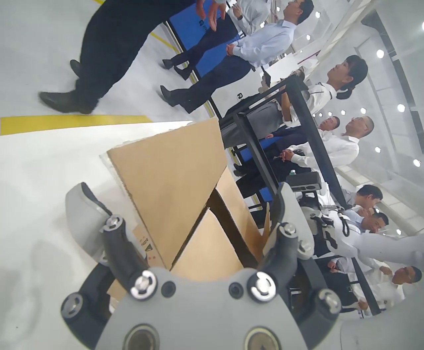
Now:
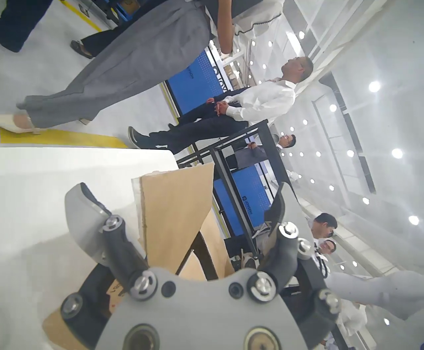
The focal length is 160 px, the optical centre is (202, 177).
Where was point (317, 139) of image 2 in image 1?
[362, 92]
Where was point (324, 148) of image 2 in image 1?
[370, 104]
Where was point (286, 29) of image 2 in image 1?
out of view
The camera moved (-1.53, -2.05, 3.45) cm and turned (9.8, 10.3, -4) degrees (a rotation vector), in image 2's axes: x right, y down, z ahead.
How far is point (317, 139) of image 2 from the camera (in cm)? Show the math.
Match in image 1: (362, 92)
Lens distortion: too large to triangulate
Depth ≈ 553.6 cm
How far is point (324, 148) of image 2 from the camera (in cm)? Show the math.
Match in image 1: (370, 104)
Lens distortion: too large to triangulate
Depth ≈ 549.5 cm
